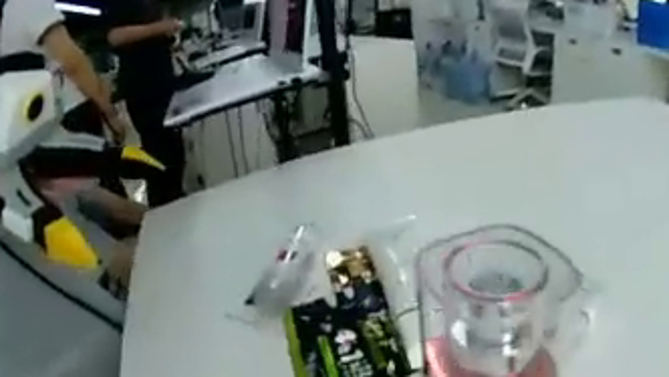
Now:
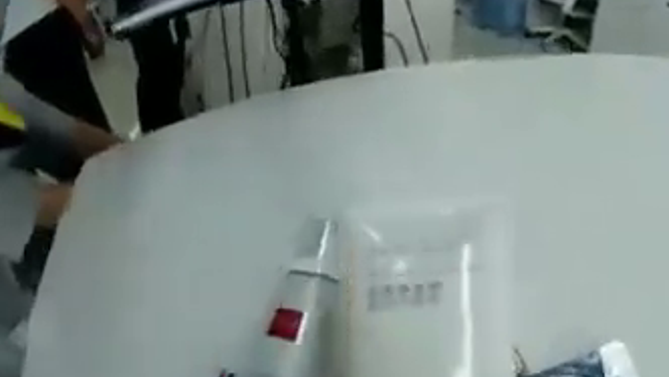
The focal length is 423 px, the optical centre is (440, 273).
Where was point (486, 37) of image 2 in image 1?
[452, 106]
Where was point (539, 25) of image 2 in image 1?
[503, 88]
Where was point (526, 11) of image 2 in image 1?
[490, 77]
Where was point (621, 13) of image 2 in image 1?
[573, 66]
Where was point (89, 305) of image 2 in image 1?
[171, 282]
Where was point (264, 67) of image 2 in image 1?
[259, 148]
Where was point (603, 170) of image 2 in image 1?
[473, 190]
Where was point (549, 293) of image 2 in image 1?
[419, 250]
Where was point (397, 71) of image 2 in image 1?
[353, 148]
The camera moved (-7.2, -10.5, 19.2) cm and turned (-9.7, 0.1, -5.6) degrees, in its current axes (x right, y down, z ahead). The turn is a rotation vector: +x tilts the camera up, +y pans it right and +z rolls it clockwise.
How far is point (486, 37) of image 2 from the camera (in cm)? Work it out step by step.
Same point in image 1: (452, 106)
Lens distortion: too large to triangulate
Depth by eye ≈ 306.4 cm
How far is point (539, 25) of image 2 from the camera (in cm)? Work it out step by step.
Same point in image 1: (503, 88)
Lens distortion: too large to triangulate
Depth by eye ≈ 294.0 cm
